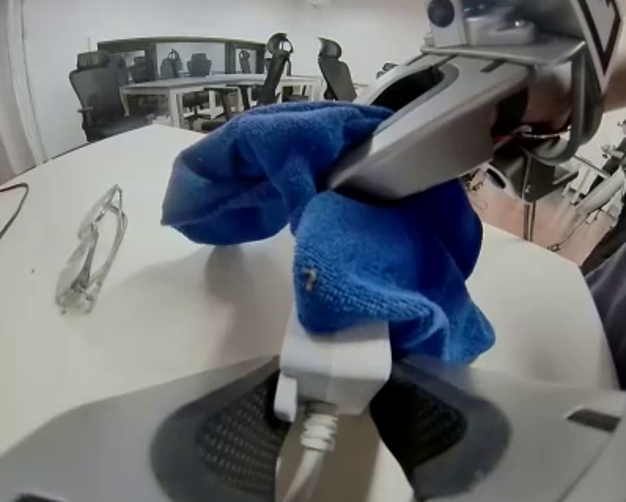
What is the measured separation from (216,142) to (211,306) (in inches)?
3.65

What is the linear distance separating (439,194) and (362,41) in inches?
205.31

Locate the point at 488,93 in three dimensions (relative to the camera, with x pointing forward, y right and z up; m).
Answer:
(0.079, 0.080, 0.072)

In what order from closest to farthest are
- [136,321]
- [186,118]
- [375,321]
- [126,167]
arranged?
[375,321] → [136,321] → [126,167] → [186,118]

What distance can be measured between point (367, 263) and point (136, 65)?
4.318 meters

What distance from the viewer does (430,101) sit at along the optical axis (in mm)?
96

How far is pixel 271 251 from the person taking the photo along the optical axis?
6.96 inches

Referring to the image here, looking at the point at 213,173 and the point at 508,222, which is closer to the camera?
the point at 213,173

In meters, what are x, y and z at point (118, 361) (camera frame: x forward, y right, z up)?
(0.102, -0.103, -0.059)

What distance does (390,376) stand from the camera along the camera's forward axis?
62mm

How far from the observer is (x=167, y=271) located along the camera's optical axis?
151mm

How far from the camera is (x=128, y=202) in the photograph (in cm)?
20.9

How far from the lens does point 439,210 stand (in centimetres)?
11.5

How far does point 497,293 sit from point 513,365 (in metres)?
0.063

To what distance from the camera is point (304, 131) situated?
0.332ft

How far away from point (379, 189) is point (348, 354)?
7.8 centimetres

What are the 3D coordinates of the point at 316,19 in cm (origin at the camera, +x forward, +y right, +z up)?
(346.1, 1.2, 453.0)

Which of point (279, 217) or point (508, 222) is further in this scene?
point (508, 222)

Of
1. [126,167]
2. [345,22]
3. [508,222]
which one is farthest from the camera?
[345,22]

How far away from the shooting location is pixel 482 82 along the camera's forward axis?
3.26 inches

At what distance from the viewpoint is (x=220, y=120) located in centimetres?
170.3

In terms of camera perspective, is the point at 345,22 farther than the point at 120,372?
Yes

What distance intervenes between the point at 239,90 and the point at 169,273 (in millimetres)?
2466
